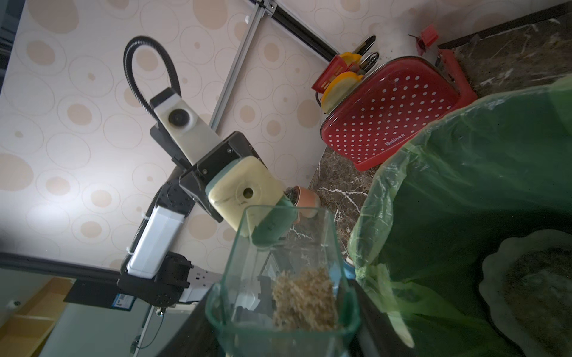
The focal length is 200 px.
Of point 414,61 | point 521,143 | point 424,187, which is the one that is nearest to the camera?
point 521,143

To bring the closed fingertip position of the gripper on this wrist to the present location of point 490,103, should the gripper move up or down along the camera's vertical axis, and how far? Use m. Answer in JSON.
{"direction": "up", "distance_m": 0.100}

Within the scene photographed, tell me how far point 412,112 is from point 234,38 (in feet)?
1.981

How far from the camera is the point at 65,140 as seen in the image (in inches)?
23.79

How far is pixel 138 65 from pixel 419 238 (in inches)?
32.11

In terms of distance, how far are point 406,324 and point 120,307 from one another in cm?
113.7

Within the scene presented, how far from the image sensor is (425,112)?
38.1 centimetres

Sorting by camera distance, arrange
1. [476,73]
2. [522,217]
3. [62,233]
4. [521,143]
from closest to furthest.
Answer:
[521,143], [522,217], [476,73], [62,233]

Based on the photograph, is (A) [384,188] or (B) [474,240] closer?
(A) [384,188]

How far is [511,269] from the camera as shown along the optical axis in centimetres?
25.4

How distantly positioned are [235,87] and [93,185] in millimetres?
556

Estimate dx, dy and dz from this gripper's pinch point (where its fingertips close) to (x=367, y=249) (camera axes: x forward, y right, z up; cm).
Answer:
(9.8, 7.9, -1.4)

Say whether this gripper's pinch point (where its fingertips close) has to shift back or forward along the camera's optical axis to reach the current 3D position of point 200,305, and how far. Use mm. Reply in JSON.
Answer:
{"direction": "back", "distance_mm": 19}

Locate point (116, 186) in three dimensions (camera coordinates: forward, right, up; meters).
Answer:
(0.673, -0.567, -0.028)

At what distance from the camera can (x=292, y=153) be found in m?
0.840

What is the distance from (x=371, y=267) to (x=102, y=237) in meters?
0.889

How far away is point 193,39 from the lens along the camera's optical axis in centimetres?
64.4

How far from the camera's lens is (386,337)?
0.062 meters

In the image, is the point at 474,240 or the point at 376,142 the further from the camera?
the point at 376,142

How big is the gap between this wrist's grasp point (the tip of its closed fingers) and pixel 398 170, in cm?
16.0

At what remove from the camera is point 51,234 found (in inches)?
25.56

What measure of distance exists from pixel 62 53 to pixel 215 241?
0.712 metres

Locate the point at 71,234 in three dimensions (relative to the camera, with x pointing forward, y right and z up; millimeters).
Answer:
(667, -712, -178)

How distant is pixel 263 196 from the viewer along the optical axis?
0.567 ft

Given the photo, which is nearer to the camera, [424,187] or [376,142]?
[424,187]

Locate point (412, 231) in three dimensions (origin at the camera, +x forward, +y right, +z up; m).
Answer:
(0.216, 0.138, -0.054)

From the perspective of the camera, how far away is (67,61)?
566 millimetres
